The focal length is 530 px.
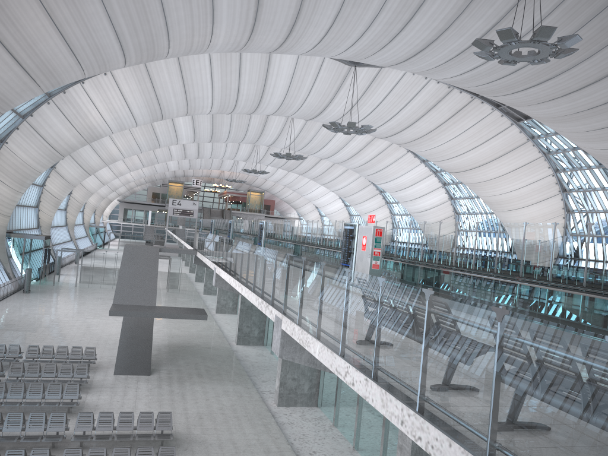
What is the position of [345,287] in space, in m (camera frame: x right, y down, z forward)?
(0.51, 0.72, 6.38)

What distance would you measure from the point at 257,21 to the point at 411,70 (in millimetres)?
12099

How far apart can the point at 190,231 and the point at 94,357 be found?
12135 millimetres

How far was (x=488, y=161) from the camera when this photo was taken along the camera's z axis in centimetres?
4806

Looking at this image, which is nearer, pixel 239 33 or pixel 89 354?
pixel 89 354

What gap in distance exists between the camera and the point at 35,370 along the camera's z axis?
1907 cm

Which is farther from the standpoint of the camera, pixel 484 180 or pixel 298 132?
pixel 298 132

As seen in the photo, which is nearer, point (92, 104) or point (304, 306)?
point (304, 306)

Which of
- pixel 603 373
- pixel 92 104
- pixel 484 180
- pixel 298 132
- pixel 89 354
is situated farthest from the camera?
pixel 298 132

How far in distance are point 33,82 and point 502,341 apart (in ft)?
82.3

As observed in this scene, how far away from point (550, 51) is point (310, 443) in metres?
16.7

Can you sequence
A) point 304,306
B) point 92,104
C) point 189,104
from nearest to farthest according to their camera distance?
point 304,306 → point 92,104 → point 189,104

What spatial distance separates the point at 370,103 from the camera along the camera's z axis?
4364 centimetres

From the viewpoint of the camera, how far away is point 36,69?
22.7 metres

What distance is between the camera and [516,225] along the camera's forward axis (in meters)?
12.9

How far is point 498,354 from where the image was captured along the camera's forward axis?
3548 mm

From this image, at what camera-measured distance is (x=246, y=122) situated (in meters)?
58.5

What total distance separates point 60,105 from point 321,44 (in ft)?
64.2

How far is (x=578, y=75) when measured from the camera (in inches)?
1136

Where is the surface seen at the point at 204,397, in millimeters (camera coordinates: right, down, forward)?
(-3686, 6282, 19513)

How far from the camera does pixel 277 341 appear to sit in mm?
9367

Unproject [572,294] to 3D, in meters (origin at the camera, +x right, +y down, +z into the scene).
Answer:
(4.62, 1.14, 9.07)

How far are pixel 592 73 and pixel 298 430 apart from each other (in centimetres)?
2451
